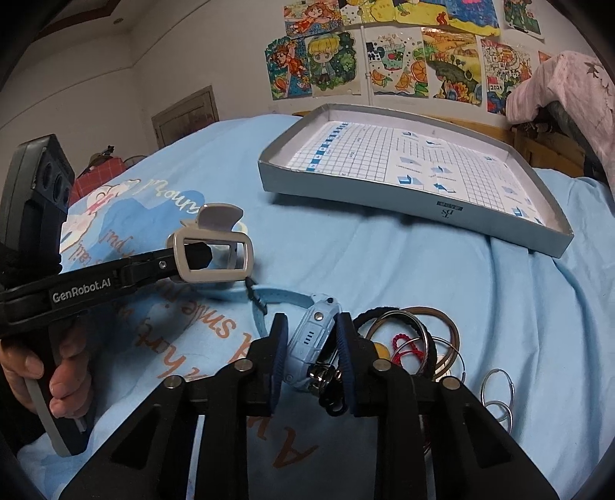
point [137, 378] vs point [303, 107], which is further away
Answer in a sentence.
Point [303, 107] is further away.
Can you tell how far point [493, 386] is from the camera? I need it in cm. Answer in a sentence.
It's roughly 8.0 centimeters from the lens.
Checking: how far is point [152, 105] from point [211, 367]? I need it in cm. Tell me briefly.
Approximately 240.4 centimeters.
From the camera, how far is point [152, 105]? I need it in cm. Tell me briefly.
Close to 144.7 centimeters.
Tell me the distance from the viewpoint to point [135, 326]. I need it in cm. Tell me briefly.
About 14.0 centimeters from the camera.
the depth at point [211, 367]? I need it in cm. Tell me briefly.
Somewhere near 11.8 centimeters.
